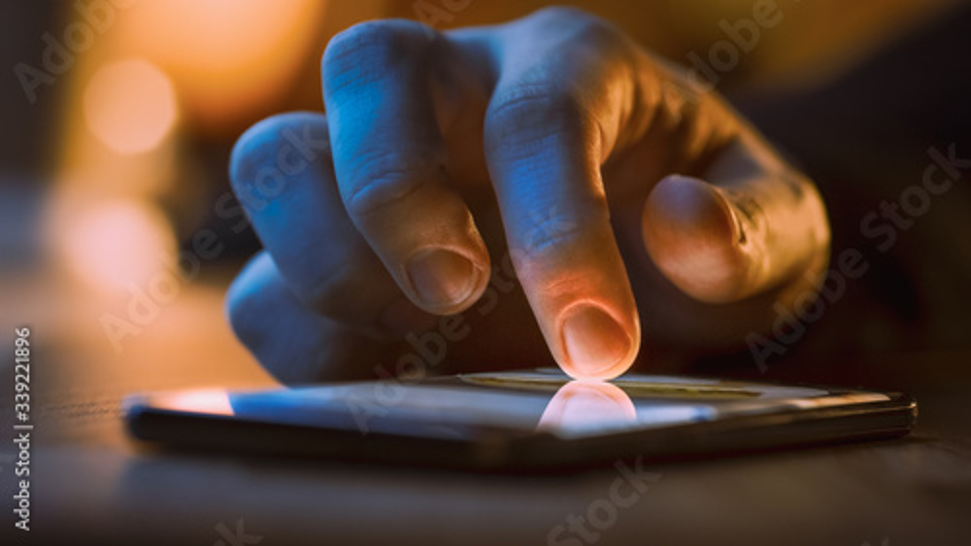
distance from camera to the smartphone at (515,416)?
[A] 10 centimetres
[B] 22 centimetres
[C] 99 centimetres
[D] 46 centimetres
[B] 22 centimetres
